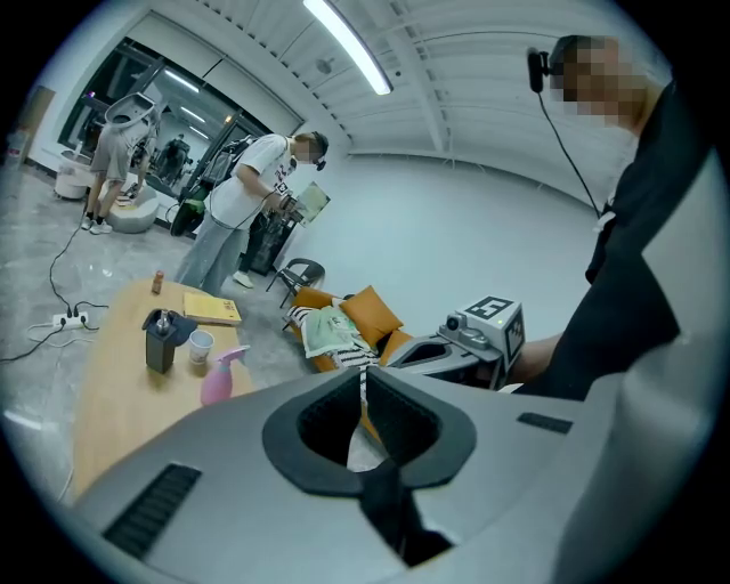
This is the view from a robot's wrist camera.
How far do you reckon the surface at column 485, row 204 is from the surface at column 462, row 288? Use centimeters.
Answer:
~92.4 centimeters
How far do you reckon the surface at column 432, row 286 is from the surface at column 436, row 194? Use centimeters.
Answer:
~109.9 centimeters
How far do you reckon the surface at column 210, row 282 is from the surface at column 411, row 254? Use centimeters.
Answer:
~181.9 centimeters
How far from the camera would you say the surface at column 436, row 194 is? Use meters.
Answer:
~1.754 meters
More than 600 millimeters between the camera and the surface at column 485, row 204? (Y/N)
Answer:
Y
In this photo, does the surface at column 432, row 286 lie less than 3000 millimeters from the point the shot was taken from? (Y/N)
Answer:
Y
